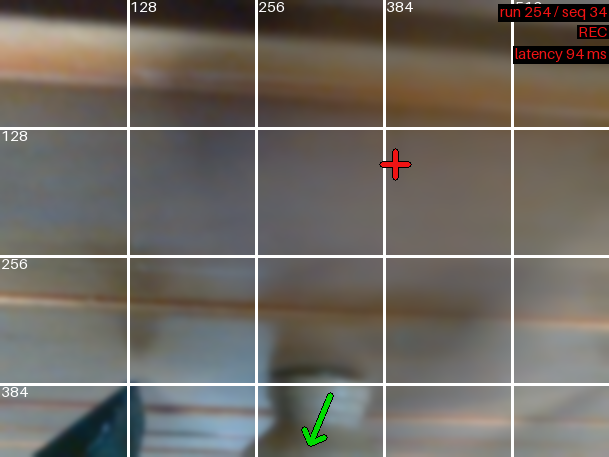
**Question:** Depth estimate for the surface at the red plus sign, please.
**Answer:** About 5.5 centimetres.

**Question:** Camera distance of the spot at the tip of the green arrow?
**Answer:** About 8.9 centimetres.

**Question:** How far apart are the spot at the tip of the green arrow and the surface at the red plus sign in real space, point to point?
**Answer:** About 5.4 centimetres.

